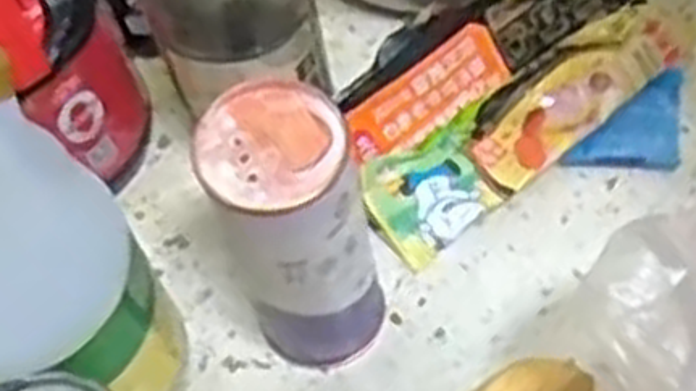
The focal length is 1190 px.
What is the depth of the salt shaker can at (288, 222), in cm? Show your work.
Endpoints: (242, 83), (351, 358)
Actual size ~ 11.7 cm
Size in the image = sqrt((351 - 242)**2 + (358 - 83)**2) = 296 px
Depth = focal length * actual size / size in the image = 1190 * 11.7 / 296 = 47.0 cm
